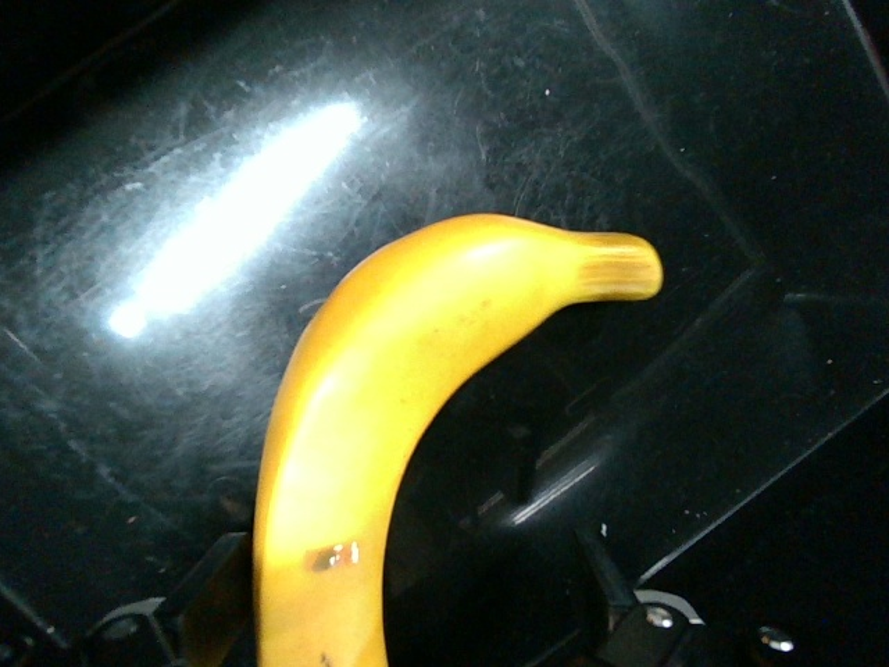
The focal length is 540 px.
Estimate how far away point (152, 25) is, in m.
0.134
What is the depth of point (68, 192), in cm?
13.7
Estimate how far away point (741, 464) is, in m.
0.179
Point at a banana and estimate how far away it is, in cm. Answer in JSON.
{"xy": [375, 445], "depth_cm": 12.8}
